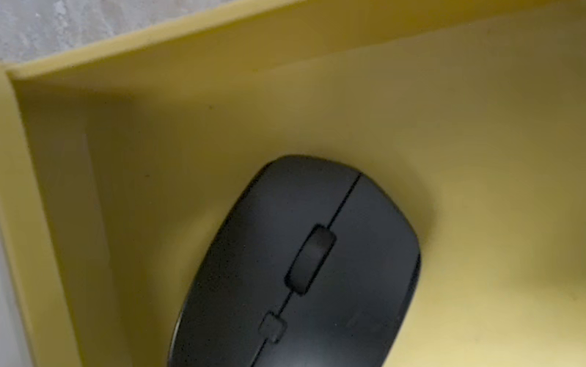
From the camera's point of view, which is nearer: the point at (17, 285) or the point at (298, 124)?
the point at (17, 285)

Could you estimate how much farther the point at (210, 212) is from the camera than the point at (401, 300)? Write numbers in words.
five centimetres

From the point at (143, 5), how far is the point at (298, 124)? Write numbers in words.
seven centimetres

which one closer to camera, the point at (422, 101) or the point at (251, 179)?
the point at (422, 101)

